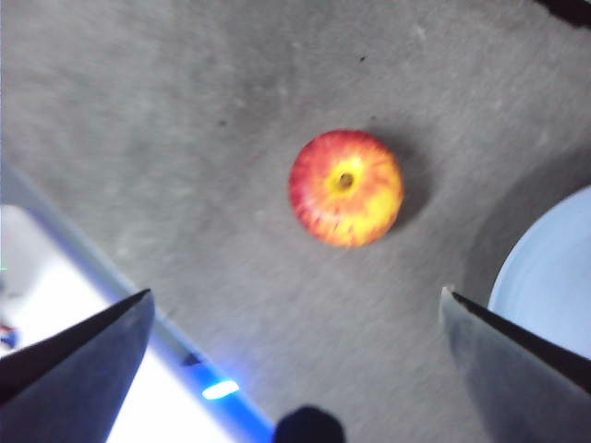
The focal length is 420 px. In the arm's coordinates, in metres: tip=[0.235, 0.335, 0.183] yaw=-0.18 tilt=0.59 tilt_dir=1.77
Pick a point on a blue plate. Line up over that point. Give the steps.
Blue plate: pixel (554, 277)
Where the gripper would land: (356, 296)
Gap right in the picture ≈ 0.124 m
Gap up in the picture ≈ 0.013 m
Picture right, in the arm's axes = (cos(yaw), sin(yaw)) = (cos(-0.18), sin(-0.18)) = (0.984, -0.179)
Picture up, in the arm's axes = (-sin(yaw), cos(yaw)) = (0.179, 0.984)
Move = gap right × picture right + gap up × picture up = 0.124 × (0.984, -0.179) + 0.013 × (0.179, 0.984) = (0.124, -0.009) m
New position = tip + move = (0.235, 0.335) + (0.124, -0.009) = (0.359, 0.326) m
Length of the move = √(0.124² + (-0.009)²) = 0.124 m
Already lined up (within 0.02 m)? 0.124 ≥ 0.02, so no
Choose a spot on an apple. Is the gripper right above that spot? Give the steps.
Apple: pixel (345, 188)
Where the gripper would land: (356, 296)
Gap right in the picture ≈ 0.001 m
Gap up in the picture ≈ 0.061 m
Picture right, in the arm's axes = (cos(yaw), sin(yaw)) = (cos(-0.18), sin(-0.18)) = (0.984, -0.179)
Picture up, in the arm's axes = (-sin(yaw), cos(yaw)) = (0.179, 0.984)
Move = gap right × picture right + gap up × picture up = 0.001 × (0.984, -0.179) + 0.061 × (0.179, 0.984) = (0.012, 0.060) m
New position = tip + move = (0.235, 0.335) + (0.012, 0.060) = (0.247, 0.395) m
Length of the move = √(0.012² + 0.060²) = 0.061 m
Lined up (within 0.02 m)? 0.061 ≥ 0.02, so no
